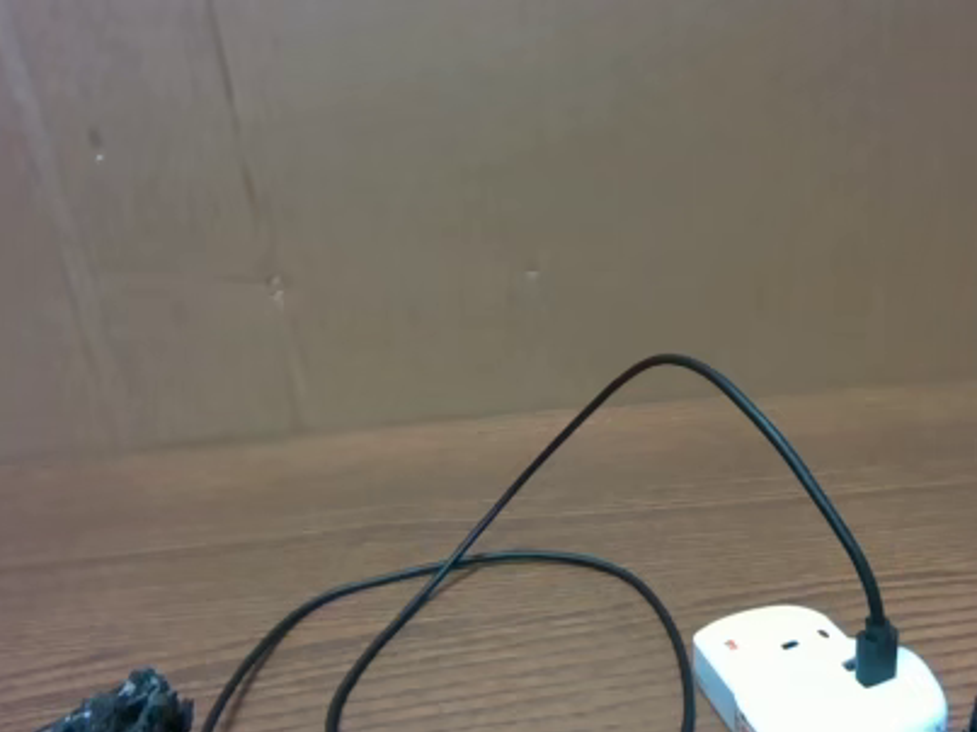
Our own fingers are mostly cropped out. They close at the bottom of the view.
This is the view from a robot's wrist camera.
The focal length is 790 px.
What lateral offset separates the strip near (x=825, y=713) from the gripper's fingertips?
[a] 79 mm left
[b] 79 mm right
b
How far ahead of the fingertips, along the gripper's axis, is the strip near (x=825, y=713)?
[a] 69 mm
[b] 242 mm
[c] 129 mm
[d] 37 mm
c
